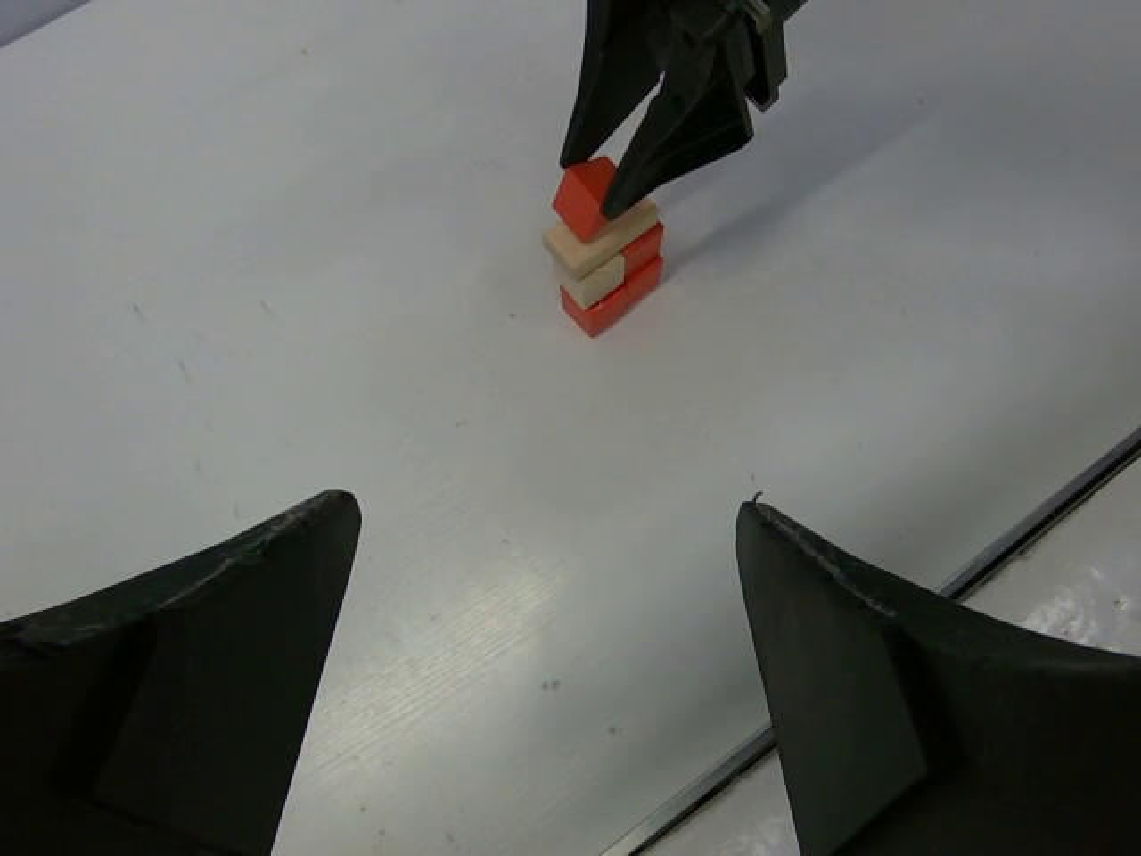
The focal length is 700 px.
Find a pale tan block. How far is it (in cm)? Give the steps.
Position in the image: (589, 289)
Endpoints: (562, 285), (622, 278)
Size in the image = √((622 − 562)² + (285 − 278)²) = 60 px
Physical size ≈ 3.5 cm
Distance from the camera = focal length × physical size ÷ size in the image = 700 × 3.5 ÷ 60 = 40.8 cm
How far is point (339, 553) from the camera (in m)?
0.142
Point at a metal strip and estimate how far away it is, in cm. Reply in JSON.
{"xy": [1095, 477], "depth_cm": 40.4}
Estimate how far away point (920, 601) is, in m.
0.090
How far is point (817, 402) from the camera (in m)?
0.423
